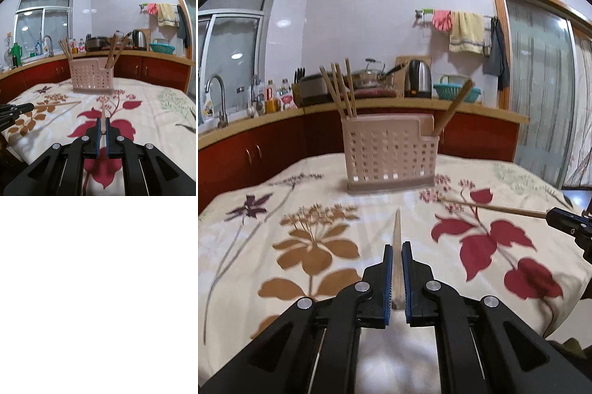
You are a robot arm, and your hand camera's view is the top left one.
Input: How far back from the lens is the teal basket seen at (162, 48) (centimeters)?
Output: 64.4
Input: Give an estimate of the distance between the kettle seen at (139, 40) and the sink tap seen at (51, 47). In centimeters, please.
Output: 117.5
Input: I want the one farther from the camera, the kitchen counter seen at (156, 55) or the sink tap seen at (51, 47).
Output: sink tap
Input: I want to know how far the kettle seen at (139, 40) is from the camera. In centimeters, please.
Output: 68.4
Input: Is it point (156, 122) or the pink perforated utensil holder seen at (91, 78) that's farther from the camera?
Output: pink perforated utensil holder seen at (91, 78)
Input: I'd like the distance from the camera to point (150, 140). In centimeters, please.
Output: 16.3
